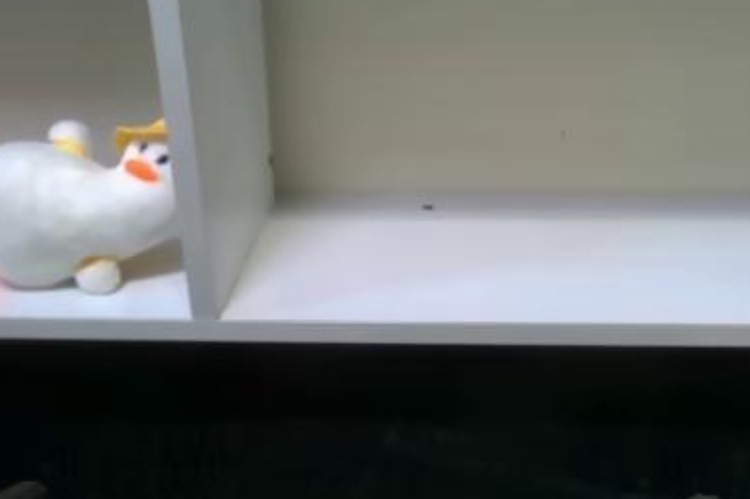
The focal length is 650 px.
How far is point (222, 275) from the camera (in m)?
0.321
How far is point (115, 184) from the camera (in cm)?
33.2
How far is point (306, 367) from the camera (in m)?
0.419
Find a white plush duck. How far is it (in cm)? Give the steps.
Location: (64, 215)
Edges: (22, 143), (24, 287)
Apparent span = sqrt((24 - 22)**2 + (287 - 143)**2) = 144 px
Real span ~ 7.6 cm
Distance = focal length * real span / apparent span = 650 * 7.6 / 144 = 34.3 cm
